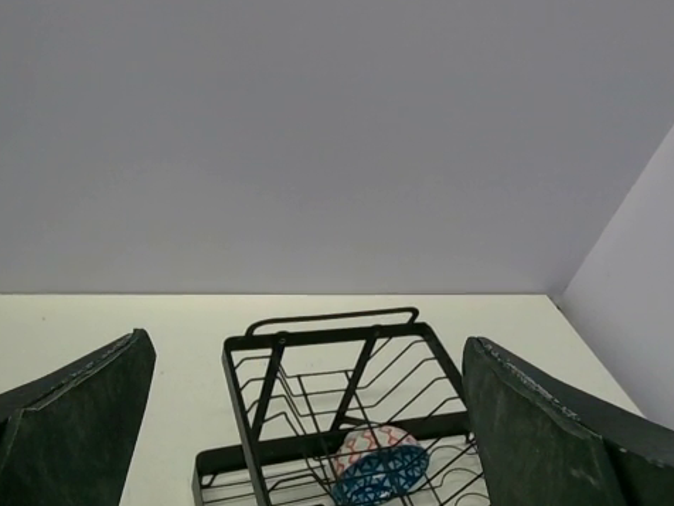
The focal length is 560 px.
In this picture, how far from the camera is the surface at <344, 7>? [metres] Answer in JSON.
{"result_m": 0.655}

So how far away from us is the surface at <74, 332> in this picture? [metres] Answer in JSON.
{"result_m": 0.737}

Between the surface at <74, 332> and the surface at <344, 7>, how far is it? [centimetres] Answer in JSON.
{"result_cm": 54.1}

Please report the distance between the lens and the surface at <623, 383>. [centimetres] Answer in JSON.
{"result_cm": 98.9}

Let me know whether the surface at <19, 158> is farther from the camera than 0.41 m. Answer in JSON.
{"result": true}

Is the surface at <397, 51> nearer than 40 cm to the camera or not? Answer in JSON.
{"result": false}

